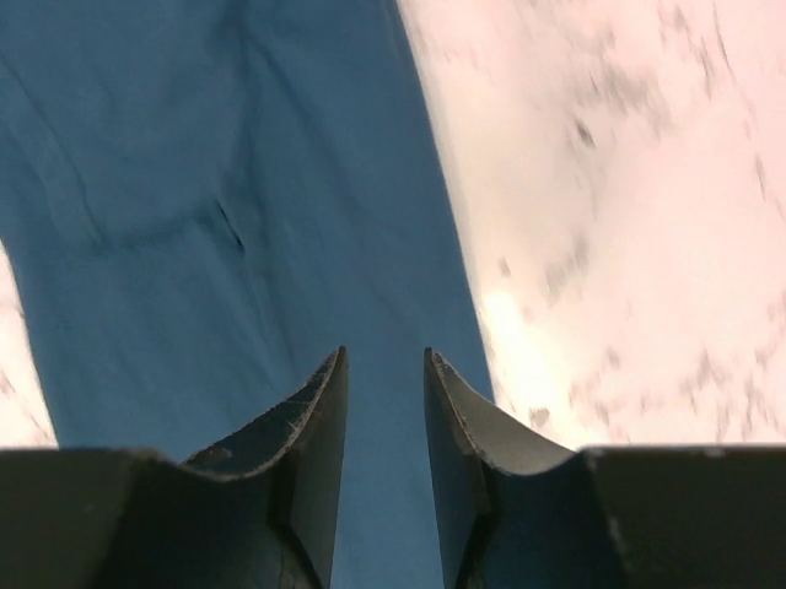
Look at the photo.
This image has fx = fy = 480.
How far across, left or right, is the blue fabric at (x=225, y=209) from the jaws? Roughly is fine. Left 3 inches
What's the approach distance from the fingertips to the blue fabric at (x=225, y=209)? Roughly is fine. 4 inches
